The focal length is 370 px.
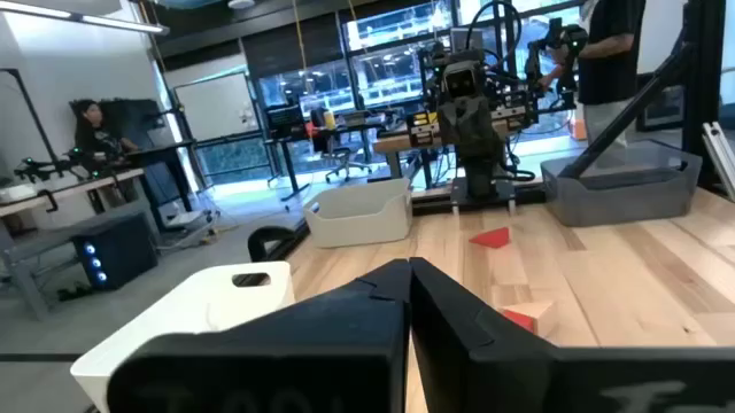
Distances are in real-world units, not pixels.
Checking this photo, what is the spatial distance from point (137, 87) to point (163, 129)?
51.8 centimetres

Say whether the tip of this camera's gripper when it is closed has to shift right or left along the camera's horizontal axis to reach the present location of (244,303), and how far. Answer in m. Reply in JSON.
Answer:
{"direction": "left", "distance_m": 0.178}

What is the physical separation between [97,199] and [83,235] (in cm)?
71.0

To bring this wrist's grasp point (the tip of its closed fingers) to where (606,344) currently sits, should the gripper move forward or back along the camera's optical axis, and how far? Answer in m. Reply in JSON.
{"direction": "forward", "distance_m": 0.230}

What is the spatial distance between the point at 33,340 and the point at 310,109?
3.158 meters

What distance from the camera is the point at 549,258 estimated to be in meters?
0.506

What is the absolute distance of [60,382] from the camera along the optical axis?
1905 millimetres

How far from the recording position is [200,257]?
328.6 cm

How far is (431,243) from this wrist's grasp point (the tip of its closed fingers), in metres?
0.534

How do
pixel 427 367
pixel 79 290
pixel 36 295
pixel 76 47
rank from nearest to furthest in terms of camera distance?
pixel 427 367 < pixel 36 295 < pixel 79 290 < pixel 76 47

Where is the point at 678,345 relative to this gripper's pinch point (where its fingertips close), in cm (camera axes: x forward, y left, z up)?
(21.1, -25.7, -9.9)

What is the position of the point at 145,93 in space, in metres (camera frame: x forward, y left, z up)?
(4.253, 2.605, 1.352)

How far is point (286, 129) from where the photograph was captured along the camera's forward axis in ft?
14.435

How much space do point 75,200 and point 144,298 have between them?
1297 millimetres

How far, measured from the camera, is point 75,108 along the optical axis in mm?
3633

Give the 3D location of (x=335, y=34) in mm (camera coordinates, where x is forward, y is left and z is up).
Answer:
(4046, 386, 1919)

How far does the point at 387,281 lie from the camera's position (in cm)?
8.6

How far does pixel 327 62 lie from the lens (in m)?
4.156

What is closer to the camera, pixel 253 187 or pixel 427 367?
pixel 427 367

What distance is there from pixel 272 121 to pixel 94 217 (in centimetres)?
205.1

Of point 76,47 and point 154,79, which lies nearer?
point 76,47

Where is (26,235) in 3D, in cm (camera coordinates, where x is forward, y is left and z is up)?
(283.4, 264.9, -19.3)

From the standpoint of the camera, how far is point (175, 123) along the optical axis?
453.1 centimetres

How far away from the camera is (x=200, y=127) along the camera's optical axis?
15.130 ft

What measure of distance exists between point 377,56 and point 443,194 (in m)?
3.612

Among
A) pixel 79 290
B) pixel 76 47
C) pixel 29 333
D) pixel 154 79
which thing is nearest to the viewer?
pixel 29 333
